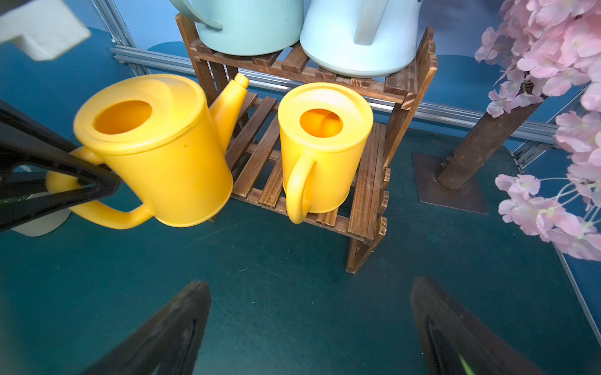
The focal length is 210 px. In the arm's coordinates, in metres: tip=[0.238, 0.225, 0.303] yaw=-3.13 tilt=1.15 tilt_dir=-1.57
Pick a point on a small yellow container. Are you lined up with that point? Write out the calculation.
Small yellow container: at (324, 115)
Going straight down, the gripper lands at: (301, 344)
Gap right in the picture ≈ 0.019 m
Gap up in the picture ≈ 0.164 m
Picture right, in the arm's axes = (cos(yaw), sin(yaw)) = (cos(-3.13), sin(-3.13)) = (-1.000, -0.012)
Picture up, in the arm's axes = (-sin(yaw), cos(yaw)) = (0.012, -1.000)
Move = gap right × picture right + gap up × picture up = 0.019 × (-1.000, -0.012) + 0.164 × (0.012, -1.000) = (-0.017, -0.164) m
Target = tip + move = (0.238, 0.225) + (-0.017, -0.164) = (0.221, 0.061) m
Length of the move = √((-0.017)² + (-0.164)²) = 0.165 m
Lined up (within 0.02 m)? 0.165 ≥ 0.02, so no
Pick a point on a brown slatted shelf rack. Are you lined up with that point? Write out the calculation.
Brown slatted shelf rack: at (403, 89)
Going straight down, the gripper lands at: (301, 344)
Gap right in the picture ≈ 0.107 m
Gap up in the picture ≈ 0.198 m
Picture right, in the arm's axes = (cos(yaw), sin(yaw)) = (cos(-3.13), sin(-3.13)) = (-1.000, -0.012)
Picture up, in the arm's axes = (-sin(yaw), cos(yaw)) = (0.012, -1.000)
Move = gap right × picture right + gap up × picture up = 0.107 × (-1.000, -0.012) + 0.198 × (0.012, -1.000) = (-0.105, -0.199) m
Target = tip + move = (0.238, 0.225) + (-0.105, -0.199) = (0.133, 0.026) m
Length of the move = √((-0.105)² + (-0.199)²) = 0.225 m
Lined up (within 0.02 m)? 0.225 ≥ 0.02, so no
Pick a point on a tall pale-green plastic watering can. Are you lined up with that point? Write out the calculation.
Tall pale-green plastic watering can: at (243, 27)
Going straight down, the gripper lands at: (301, 344)
Gap right in the picture ≈ -0.070 m
Gap up in the picture ≈ 0.246 m
Picture right, in the arm's axes = (cos(yaw), sin(yaw)) = (cos(-3.13), sin(-3.13)) = (-1.000, -0.012)
Picture up, in the arm's axes = (-sin(yaw), cos(yaw)) = (0.012, -1.000)
Move = gap right × picture right + gap up × picture up = -0.070 × (-1.000, -0.012) + 0.246 × (0.012, -1.000) = (0.073, -0.245) m
Target = tip + move = (0.238, 0.225) + (0.073, -0.245) = (0.311, -0.020) m
Length of the move = √(0.073² + (-0.245)²) = 0.256 m
Lined up (within 0.02 m)? 0.256 ≥ 0.02, so no
